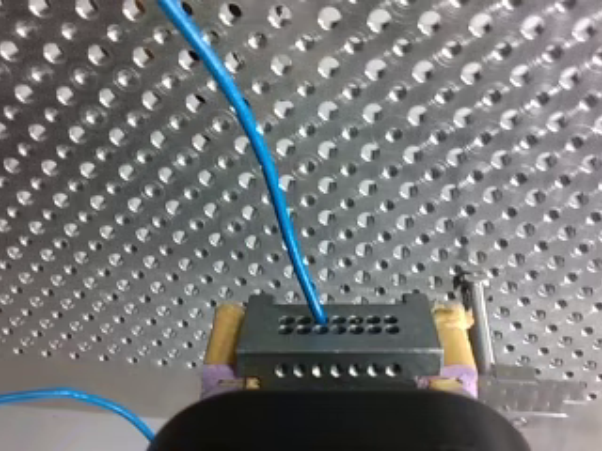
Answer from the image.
Q1. Depth estimate for the perforated table seen at (544, 141), please. Reply in plain English.
A1. About 249 mm.

Q2. What is the direct line distance between the surface at (597, 267) and the perforated table seen at (544, 141)? Reply in plain English.
A2. About 86 mm.

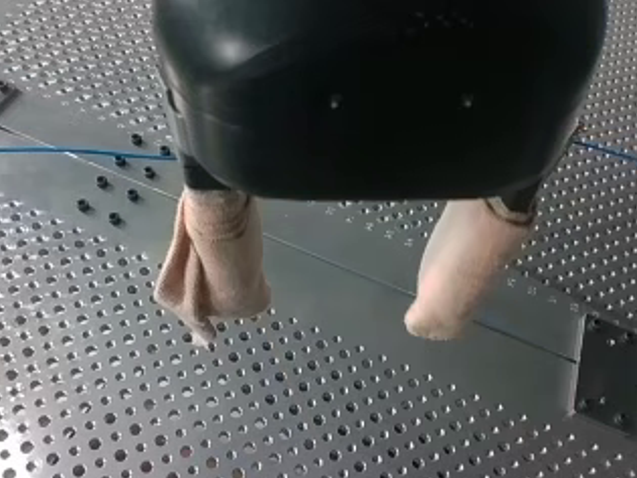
Q3. Depth estimate for the perforated table seen at (27, 402), please. Reply in plain English.
A3. About 434 mm.

Q4. What is the direct line distance between the perforated table seen at (27, 402) and the surface at (63, 424)? Reply in plain English.
A4. About 32 mm.

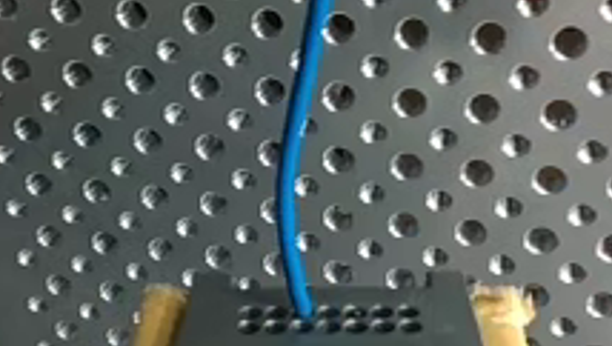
Q5. Depth estimate for the surface at (92, 261), please. Reply in plain English.
A5. About 295 mm.

Q6. What is the direct line distance between the surface at (544, 273) and the surface at (92, 261)? Reply in plain English.
A6. About 149 mm.

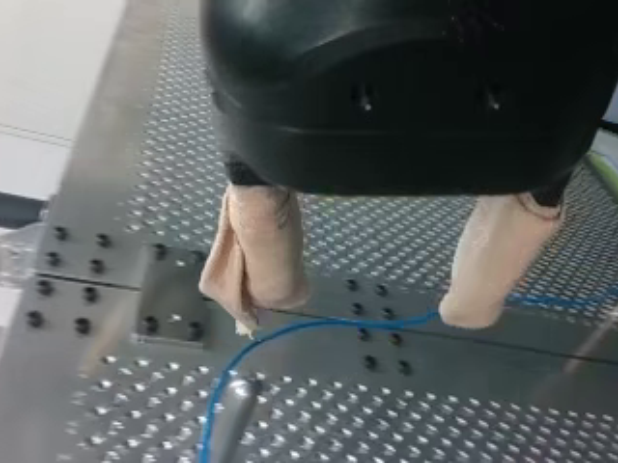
Q7. Depth estimate for the surface at (410, 292), please. Reply in plain English.
A7. About 558 mm.

Q8. What is the direct line distance between the surface at (410, 292) and the surface at (155, 180)? Reply in plain English.
A8. About 263 mm.

